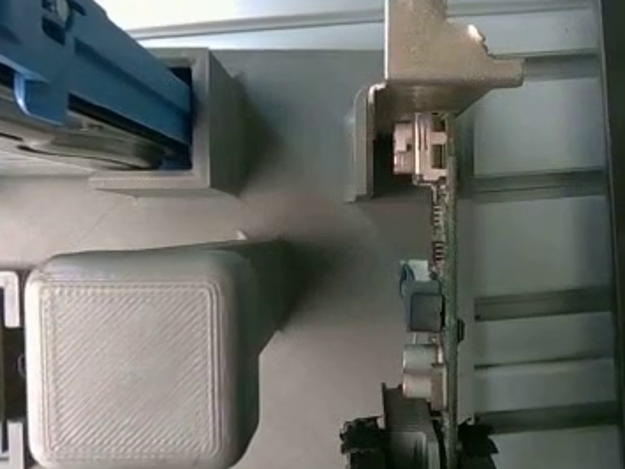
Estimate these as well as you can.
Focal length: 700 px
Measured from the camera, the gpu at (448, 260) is 0.155 meters away.
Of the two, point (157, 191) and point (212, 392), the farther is point (157, 191).
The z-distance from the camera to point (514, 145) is 0.229 meters.
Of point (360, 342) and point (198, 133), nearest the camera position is point (198, 133).
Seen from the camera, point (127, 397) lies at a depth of 0.091 meters.
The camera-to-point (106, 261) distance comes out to 0.094 meters.
